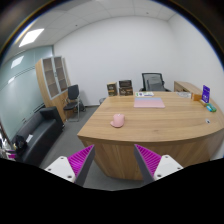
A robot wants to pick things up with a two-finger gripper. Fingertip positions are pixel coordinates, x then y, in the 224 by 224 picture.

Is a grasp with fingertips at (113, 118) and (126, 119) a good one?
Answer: Yes

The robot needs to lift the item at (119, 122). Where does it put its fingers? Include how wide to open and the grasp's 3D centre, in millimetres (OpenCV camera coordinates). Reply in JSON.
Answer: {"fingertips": [[112, 120], [125, 121]], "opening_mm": 89, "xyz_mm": [43, 58, 547]}

